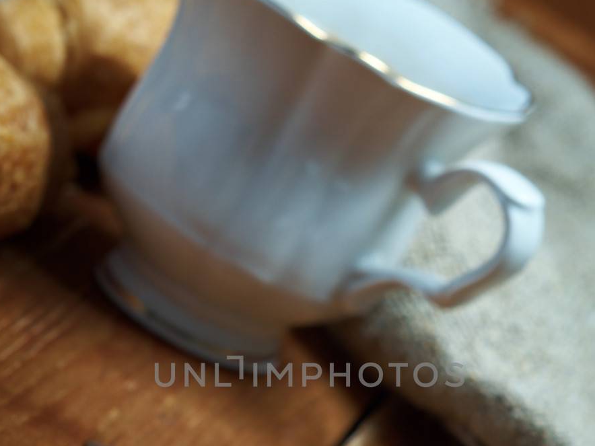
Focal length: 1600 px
Query: Measure the cup rim at (351, 50) to the croissant at (81, 40), straight line.
Result: 0.085 m
Query: Next, the distance between the cup handle at (439, 200) and the white ceramic cup at (299, 144).
Result: 0.033 m
Query: Give me the depth of the white ceramic cup at (299, 144).
Result: 0.338 m
